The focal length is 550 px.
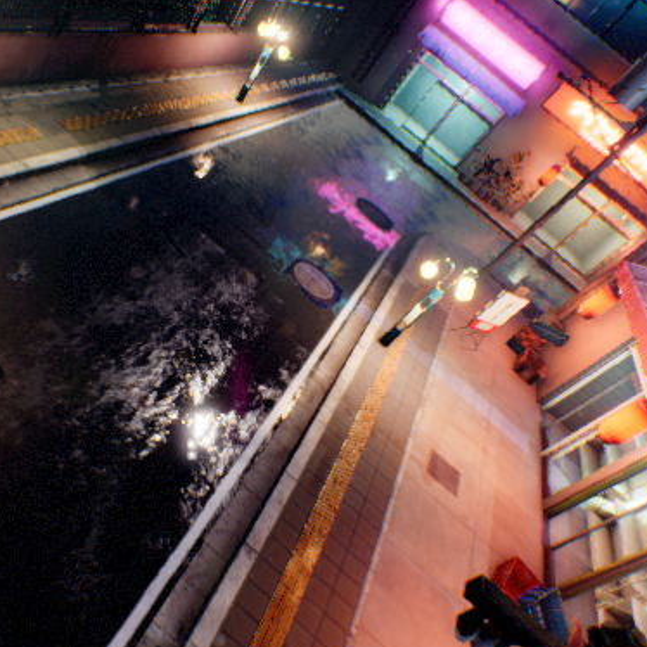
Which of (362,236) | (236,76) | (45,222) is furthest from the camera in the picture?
(236,76)

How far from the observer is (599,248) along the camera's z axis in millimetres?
28388

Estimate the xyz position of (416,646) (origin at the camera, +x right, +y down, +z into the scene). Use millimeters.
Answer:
(1132, 4131, 7195)

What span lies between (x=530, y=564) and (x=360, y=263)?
767cm

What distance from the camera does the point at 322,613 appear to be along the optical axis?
662 cm

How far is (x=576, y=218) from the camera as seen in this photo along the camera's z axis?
94.0 ft

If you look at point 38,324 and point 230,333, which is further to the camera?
point 230,333

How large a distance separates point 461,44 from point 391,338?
17.9 m

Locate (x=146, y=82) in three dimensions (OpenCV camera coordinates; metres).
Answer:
(-4.49, -6.02, 13.51)

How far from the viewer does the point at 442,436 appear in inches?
429

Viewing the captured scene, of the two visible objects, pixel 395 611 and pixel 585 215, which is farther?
pixel 585 215

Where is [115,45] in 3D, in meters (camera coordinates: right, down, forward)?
(-4.63, -6.10, 11.81)

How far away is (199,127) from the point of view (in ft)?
45.1

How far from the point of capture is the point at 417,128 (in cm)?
2824

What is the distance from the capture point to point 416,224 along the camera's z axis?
62.8ft

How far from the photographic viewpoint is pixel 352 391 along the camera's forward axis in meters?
10.1

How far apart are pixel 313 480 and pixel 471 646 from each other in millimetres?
5913

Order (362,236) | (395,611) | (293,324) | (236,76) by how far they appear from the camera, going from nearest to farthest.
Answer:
(395,611)
(293,324)
(362,236)
(236,76)

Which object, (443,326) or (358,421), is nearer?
(358,421)

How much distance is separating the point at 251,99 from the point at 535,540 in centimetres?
1408

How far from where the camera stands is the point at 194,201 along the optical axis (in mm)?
11552

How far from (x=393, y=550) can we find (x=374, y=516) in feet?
1.74

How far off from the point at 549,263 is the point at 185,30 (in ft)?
58.0
